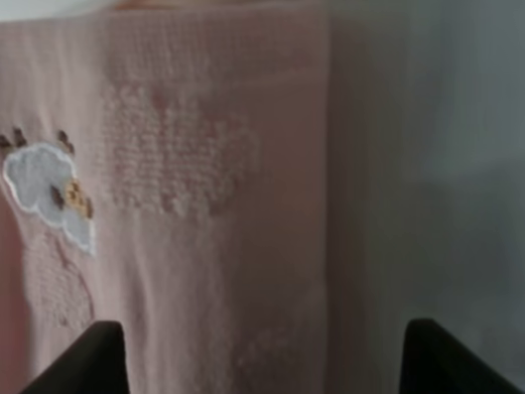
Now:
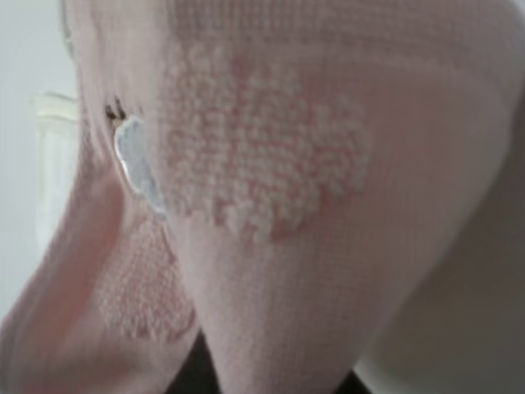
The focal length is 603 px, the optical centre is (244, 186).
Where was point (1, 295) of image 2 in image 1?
out of view
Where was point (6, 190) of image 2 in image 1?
out of view
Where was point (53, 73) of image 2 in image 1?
out of view
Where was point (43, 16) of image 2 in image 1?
out of view
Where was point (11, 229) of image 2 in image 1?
out of view
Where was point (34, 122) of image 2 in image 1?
out of view
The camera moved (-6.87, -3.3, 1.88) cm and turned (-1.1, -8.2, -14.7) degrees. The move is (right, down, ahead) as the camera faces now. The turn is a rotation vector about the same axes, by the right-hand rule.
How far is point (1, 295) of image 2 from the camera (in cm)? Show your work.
In image 1: out of view, so can't triangulate
Estimated depth ≈ 59.4 cm
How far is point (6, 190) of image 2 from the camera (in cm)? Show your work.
In image 1: out of view, so can't triangulate
Estimated depth ≈ 54.8 cm
